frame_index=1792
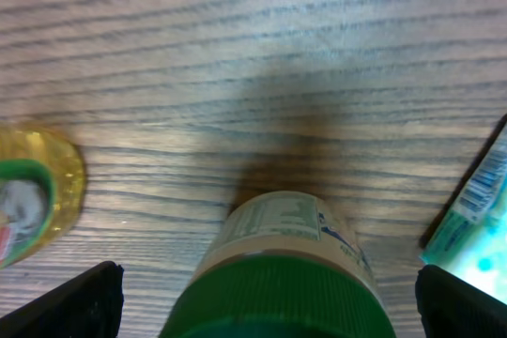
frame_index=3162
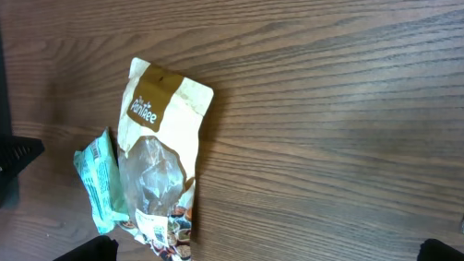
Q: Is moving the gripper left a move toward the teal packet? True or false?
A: true
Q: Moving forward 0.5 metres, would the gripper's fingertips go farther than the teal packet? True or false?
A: true
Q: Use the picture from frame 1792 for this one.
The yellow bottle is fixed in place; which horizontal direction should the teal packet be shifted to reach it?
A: left
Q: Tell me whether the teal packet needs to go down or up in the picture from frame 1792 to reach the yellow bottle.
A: up
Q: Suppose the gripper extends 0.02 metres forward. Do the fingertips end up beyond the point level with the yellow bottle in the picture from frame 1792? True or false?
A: false
